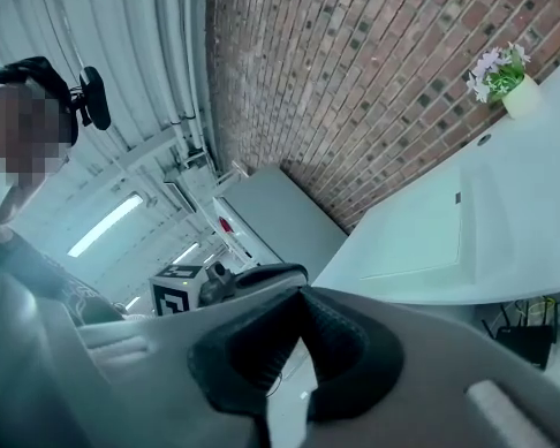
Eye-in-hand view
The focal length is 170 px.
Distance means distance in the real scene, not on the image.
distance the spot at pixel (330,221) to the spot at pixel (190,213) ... 289.5 centimeters.
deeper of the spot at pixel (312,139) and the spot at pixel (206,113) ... The spot at pixel (206,113).
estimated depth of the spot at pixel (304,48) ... 56.6 centimeters.
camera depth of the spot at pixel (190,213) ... 324.1 centimeters.
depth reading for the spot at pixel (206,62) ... 109.3 centimeters.
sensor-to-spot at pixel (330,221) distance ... 127.7 centimeters.
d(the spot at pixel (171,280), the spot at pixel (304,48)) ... 98.1 centimeters.
